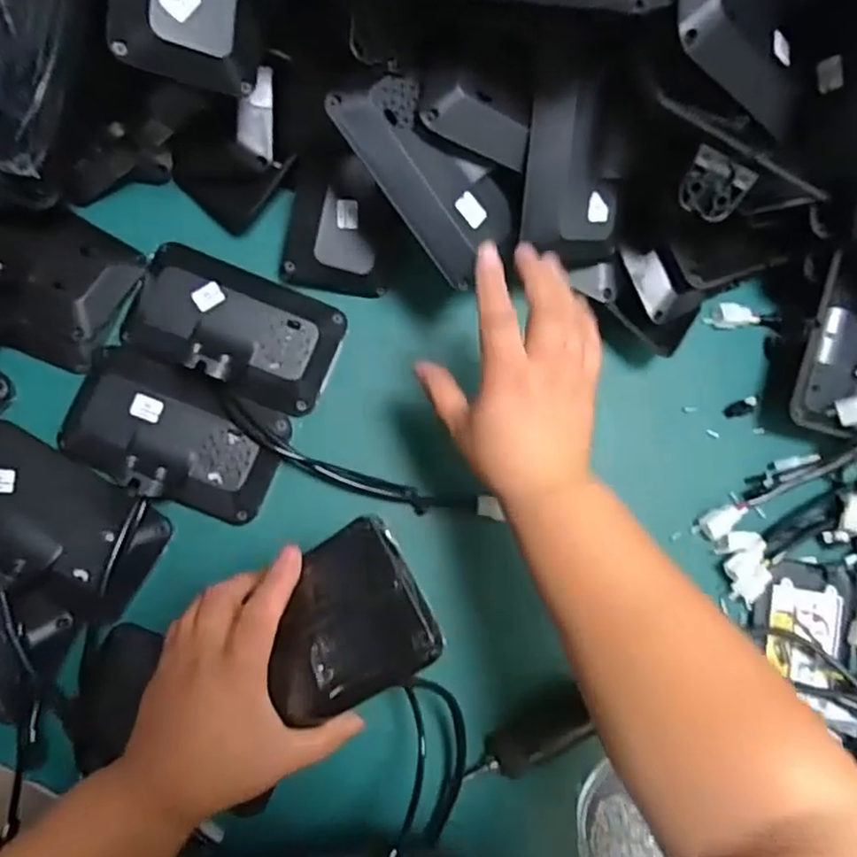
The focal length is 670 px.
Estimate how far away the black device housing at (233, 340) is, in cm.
51.4
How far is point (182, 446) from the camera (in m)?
0.475
